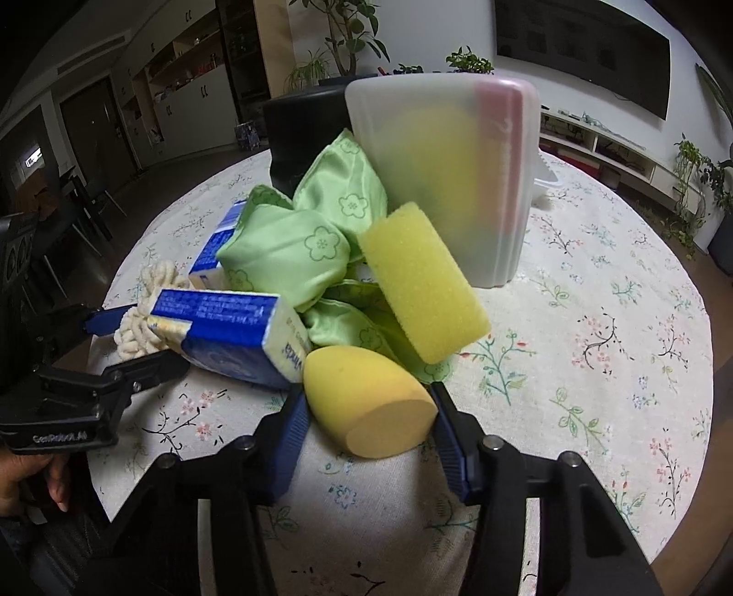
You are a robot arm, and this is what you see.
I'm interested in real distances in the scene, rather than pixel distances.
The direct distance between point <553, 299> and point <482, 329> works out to 10.8 cm.
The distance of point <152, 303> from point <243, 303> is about 8.5 cm.
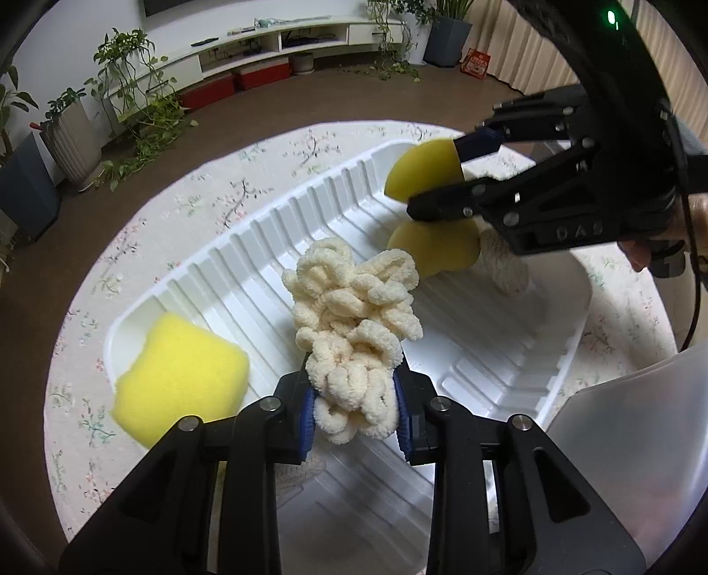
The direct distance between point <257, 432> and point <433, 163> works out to 15.0 cm.
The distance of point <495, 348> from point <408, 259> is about 9.4 cm.
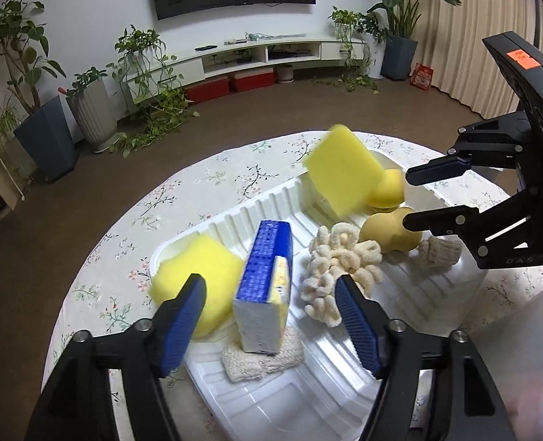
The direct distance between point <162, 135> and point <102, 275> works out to 134.7 cm.
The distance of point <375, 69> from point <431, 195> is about 237.8 cm.
